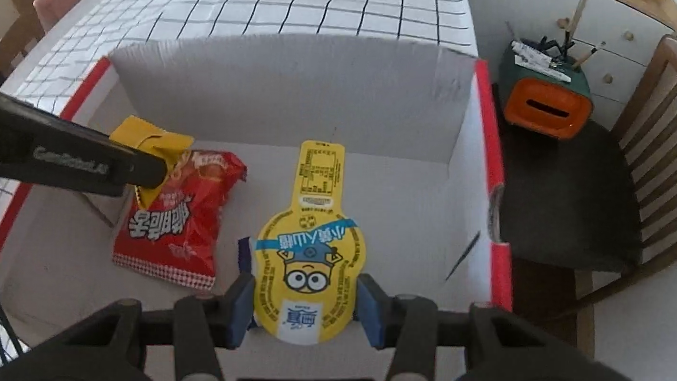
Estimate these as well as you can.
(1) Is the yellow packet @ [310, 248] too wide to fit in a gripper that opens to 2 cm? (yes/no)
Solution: Yes.
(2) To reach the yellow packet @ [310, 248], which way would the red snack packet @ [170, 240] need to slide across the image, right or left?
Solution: right
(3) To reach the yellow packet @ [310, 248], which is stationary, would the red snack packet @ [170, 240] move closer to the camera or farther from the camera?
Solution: closer
